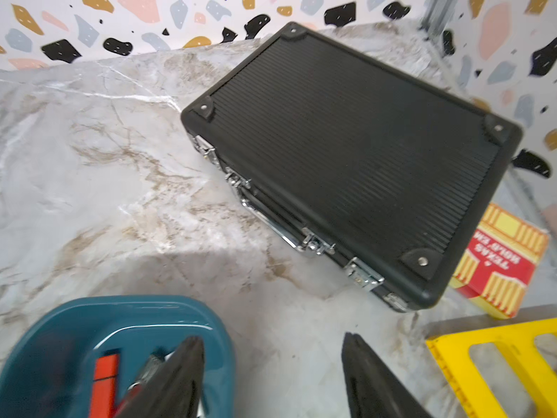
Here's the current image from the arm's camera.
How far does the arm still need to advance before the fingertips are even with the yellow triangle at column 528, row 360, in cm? About 6.0 cm along the axis.
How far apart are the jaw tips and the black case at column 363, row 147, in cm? About 19.0 cm.
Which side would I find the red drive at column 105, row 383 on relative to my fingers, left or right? Hmm, left.
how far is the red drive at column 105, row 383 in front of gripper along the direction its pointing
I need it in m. Roughly 0.058 m.
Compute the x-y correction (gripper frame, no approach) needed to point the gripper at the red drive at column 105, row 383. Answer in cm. To center the red drive at column 105, row 383 on the tool axis, the gripper moves 14.7 cm left and 12.7 cm down.
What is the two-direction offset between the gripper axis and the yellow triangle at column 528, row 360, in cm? The gripper should go 20.3 cm right and 9.7 cm down.
